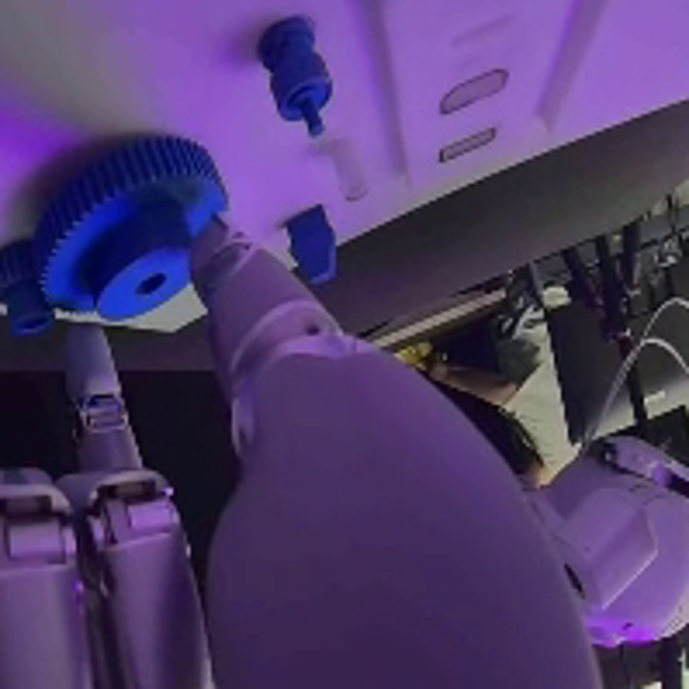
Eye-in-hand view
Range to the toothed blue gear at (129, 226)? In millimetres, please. That's 113 mm.
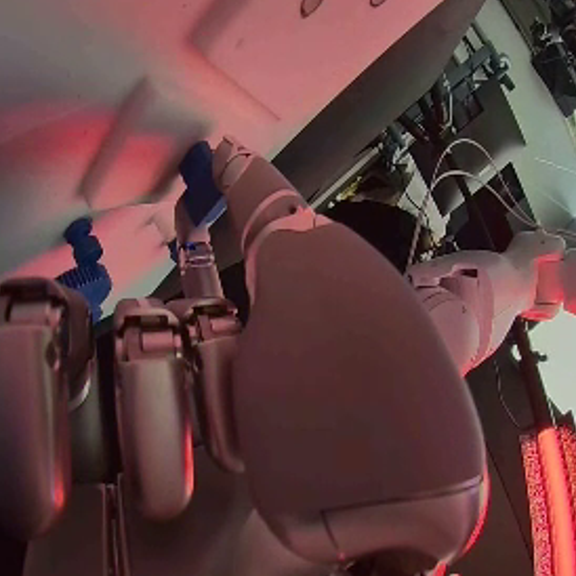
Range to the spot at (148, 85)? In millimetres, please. That's 74 mm.
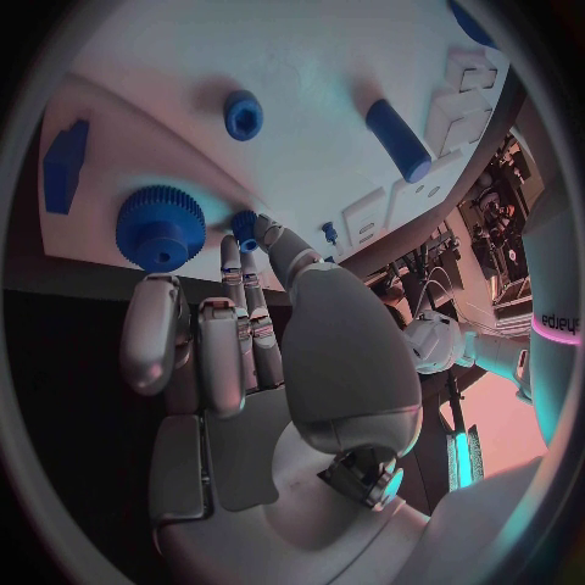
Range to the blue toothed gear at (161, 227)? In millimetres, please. That's 76 mm.
